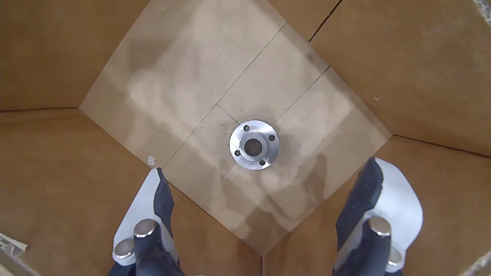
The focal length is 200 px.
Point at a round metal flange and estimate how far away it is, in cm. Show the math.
Pixel: (254, 143)
Opposite edges: (229, 144), (279, 144)
Span in pixels = 279 − 229 = 50 px
Real span ≈ 5.5 cm
Distance from the camera = focal length × real span / span in pixels = 200 × 5.5 / 50 = 22.0 cm
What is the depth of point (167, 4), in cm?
19.2
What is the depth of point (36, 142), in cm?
15.3
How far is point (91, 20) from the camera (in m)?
0.157
